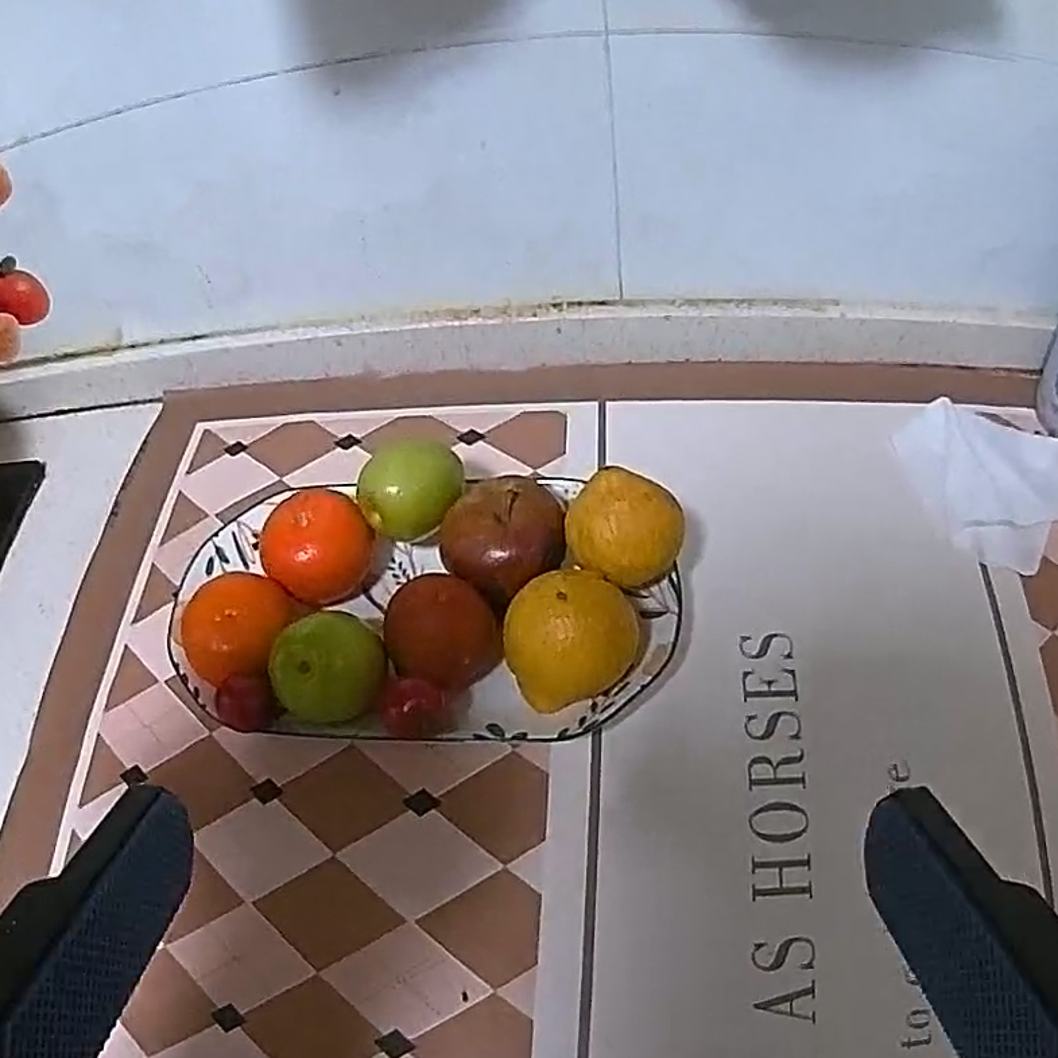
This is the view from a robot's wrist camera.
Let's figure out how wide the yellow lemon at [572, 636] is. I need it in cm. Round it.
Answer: I'd say 6 centimetres.
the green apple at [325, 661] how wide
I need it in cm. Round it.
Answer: Close to 5 centimetres.
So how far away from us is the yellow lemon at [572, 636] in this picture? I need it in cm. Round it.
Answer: 36 centimetres.
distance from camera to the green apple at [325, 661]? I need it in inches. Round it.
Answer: 14 inches or so.
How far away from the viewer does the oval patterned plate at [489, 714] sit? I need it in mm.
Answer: I'd estimate 389 millimetres.
